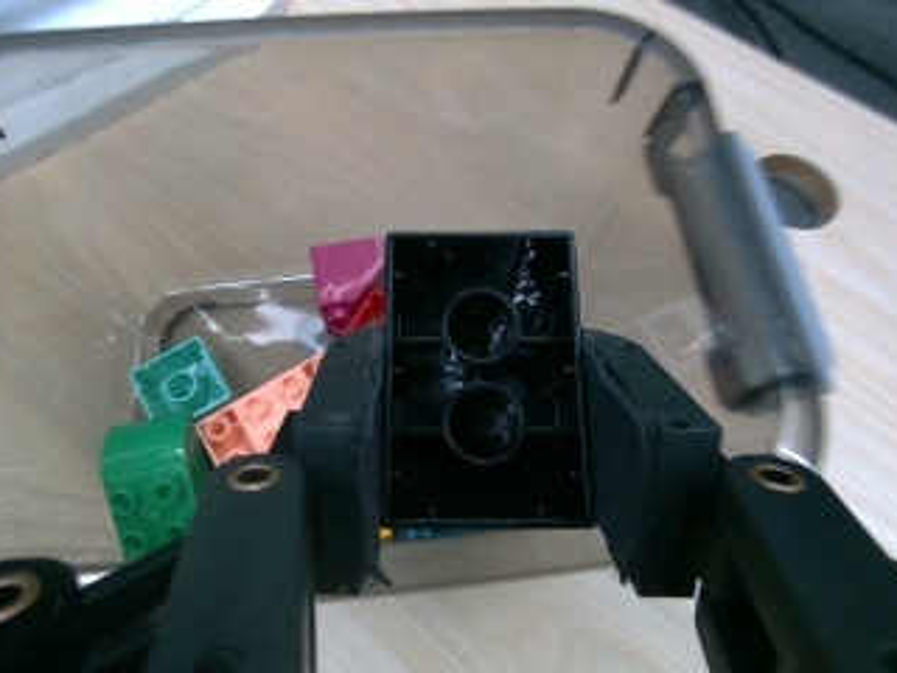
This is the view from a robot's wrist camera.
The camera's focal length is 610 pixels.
Could you figure out which of the orange block near x=236, y=430 and the bin is farther away?
Answer: The bin.
teleop here, will the teal block near x=177, y=385 fit between the pads at 8 centimeters open? (yes/no)
Answer: Yes.
